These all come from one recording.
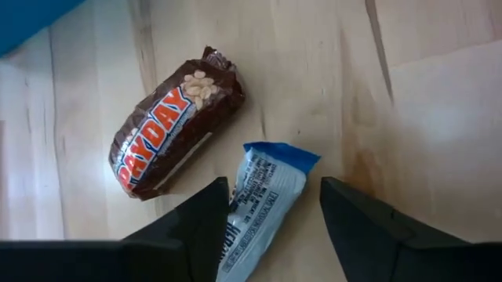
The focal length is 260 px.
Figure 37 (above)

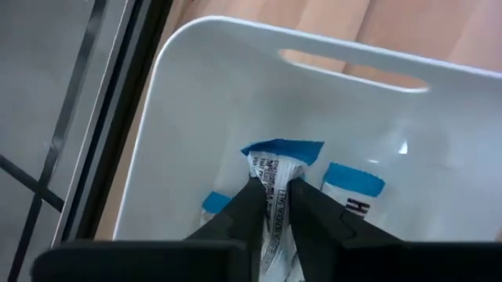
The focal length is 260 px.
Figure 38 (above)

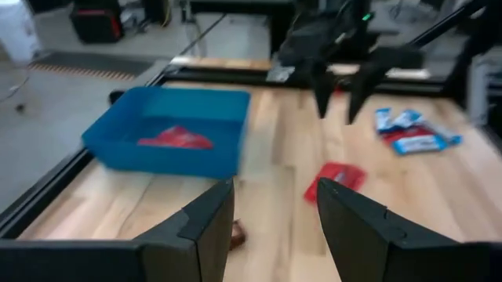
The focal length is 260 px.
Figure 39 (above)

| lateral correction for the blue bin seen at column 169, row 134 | left |
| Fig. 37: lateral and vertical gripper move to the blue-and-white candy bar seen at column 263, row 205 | 0.6 cm left, 0.2 cm down |
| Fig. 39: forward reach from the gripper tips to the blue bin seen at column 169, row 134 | 36.2 cm |
